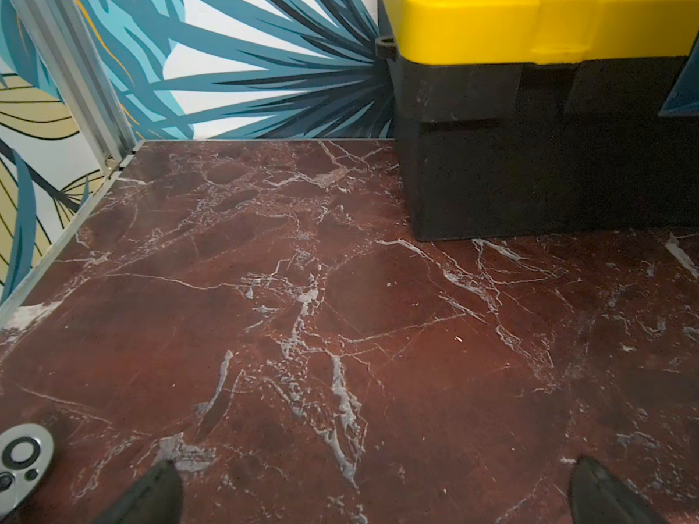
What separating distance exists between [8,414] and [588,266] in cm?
36.8

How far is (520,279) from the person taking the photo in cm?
26.8

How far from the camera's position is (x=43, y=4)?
35.0cm

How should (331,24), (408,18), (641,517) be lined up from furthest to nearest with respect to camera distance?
(331,24)
(408,18)
(641,517)

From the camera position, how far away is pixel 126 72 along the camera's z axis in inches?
16.28

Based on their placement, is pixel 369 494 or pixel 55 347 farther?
pixel 55 347

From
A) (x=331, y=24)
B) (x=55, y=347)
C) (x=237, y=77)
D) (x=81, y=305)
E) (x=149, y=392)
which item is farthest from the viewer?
(x=237, y=77)

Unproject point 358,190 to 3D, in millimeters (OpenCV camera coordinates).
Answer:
(9, -60, 346)

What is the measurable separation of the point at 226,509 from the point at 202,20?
38.1 centimetres

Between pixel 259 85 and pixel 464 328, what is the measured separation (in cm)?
31.6

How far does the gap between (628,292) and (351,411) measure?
201 mm

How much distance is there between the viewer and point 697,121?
220 millimetres

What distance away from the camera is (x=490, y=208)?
27.0 cm

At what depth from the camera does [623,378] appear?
0.706 ft

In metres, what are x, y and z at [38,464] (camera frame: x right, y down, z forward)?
(-0.144, 0.088, 0.194)

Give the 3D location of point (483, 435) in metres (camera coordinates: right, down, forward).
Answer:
(0.070, 0.084, 0.201)

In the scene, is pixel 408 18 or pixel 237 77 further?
pixel 237 77

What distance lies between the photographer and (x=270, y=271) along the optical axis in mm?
288

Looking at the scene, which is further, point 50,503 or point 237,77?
point 237,77

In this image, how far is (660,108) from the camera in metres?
0.207

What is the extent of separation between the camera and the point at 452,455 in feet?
0.642

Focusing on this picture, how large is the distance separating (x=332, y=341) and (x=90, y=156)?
36.8 centimetres

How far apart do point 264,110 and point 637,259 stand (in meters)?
0.371
